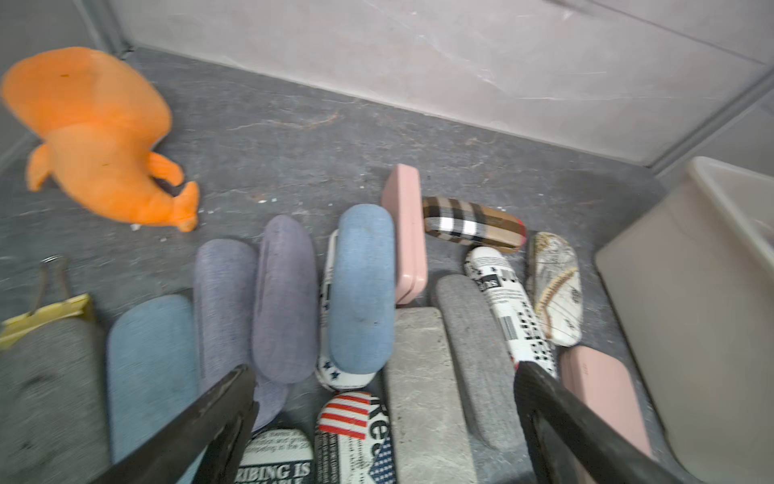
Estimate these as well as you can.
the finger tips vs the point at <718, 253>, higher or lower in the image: lower
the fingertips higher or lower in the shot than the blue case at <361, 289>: lower
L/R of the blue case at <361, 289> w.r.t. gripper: left
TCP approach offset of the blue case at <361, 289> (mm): 141
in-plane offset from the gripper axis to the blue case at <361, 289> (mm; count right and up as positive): -23, -72
